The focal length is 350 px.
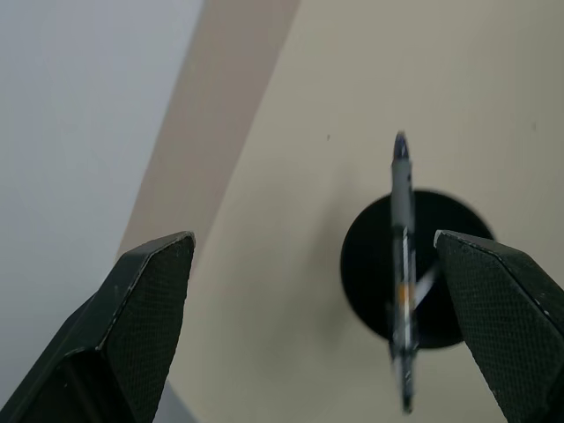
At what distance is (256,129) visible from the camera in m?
0.424

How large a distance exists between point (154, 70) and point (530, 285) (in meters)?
0.560

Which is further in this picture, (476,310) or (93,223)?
(93,223)

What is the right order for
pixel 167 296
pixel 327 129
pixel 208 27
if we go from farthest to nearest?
1. pixel 208 27
2. pixel 327 129
3. pixel 167 296

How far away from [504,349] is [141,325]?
7.4 cm

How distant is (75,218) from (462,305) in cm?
56.5

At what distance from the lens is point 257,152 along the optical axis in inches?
16.49

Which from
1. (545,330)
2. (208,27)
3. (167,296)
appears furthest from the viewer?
(208,27)

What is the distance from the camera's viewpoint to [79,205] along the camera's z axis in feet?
1.715

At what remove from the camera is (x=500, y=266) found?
7.4 cm

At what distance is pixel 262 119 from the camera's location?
42.0cm

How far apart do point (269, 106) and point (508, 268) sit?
14.79 inches

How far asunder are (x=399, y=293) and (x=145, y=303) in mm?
116

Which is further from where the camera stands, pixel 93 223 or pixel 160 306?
pixel 93 223

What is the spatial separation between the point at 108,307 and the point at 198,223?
1.387 ft

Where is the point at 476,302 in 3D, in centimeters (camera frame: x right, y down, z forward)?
(4.6, 2.1, 8.4)

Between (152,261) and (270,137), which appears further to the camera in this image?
(270,137)

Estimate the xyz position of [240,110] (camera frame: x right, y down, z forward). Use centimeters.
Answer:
(-5.6, -13.3, 44.9)

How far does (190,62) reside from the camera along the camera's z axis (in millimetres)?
530

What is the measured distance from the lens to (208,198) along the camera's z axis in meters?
0.470

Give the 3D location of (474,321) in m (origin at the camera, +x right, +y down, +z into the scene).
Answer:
(0.046, 0.026, 0.085)

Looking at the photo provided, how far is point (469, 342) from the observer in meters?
0.087

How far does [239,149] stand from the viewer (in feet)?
1.453
